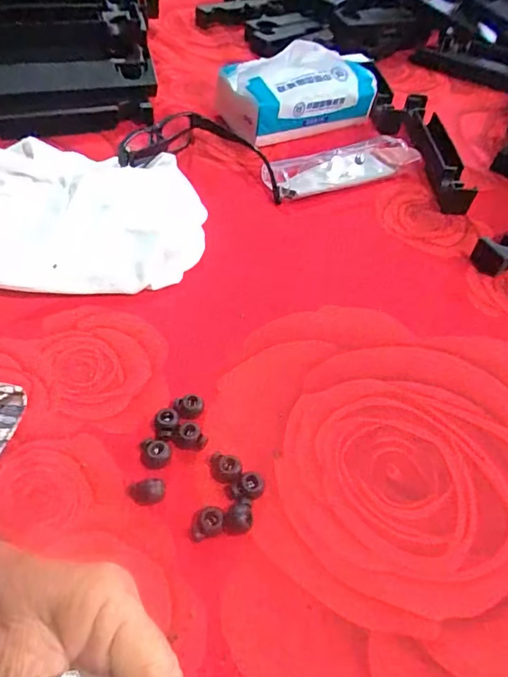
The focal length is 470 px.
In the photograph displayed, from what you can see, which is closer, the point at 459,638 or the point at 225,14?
the point at 459,638

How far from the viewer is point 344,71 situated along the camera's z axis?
0.495 meters

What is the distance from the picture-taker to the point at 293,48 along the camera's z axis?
47.4 cm

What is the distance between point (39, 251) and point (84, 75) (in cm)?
24.8

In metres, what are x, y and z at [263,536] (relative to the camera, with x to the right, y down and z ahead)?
(0.005, 0.110, 0.260)

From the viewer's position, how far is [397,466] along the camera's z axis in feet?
0.953

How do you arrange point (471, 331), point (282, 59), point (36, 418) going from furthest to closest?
point (282, 59) > point (471, 331) > point (36, 418)

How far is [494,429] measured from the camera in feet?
1.017

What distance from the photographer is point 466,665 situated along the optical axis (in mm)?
225

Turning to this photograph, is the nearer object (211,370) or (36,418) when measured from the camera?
(36,418)

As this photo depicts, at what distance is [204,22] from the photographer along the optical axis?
68.9cm

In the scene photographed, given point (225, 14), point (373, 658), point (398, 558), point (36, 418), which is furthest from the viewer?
point (225, 14)

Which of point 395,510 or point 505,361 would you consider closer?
point 395,510

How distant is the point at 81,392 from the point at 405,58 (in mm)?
652

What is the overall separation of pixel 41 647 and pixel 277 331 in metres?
0.235

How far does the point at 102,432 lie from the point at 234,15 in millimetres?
670

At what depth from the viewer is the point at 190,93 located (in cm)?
56.5

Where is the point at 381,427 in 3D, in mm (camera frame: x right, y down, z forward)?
(83, 58, 306)

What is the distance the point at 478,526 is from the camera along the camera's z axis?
0.881 ft

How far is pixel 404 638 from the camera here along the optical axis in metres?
0.232

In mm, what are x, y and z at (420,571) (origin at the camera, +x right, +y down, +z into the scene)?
(90, 126, 254)

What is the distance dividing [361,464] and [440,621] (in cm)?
8.9

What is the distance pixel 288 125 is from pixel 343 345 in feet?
0.890
